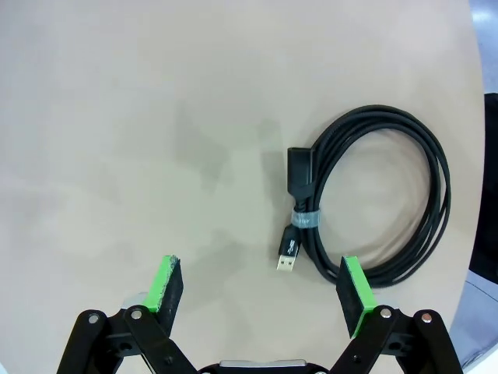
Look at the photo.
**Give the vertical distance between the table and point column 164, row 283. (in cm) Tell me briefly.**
Point column 164, row 283 is 8.4 cm above the table.

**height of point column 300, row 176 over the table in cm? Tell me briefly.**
Point column 300, row 176 is 2.4 cm above the table.

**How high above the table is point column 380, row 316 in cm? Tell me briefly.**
Relative to the table, the height of point column 380, row 316 is 12.3 cm.

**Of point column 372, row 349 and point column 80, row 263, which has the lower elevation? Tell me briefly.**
The one that's lower is point column 80, row 263.

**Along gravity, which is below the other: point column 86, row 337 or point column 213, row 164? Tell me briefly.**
The one that's lower is point column 213, row 164.

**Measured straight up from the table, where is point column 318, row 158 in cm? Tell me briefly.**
Point column 318, row 158 is 1.5 cm above the table.

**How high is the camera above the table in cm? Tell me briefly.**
The lens's height over the table is 19.2 cm.

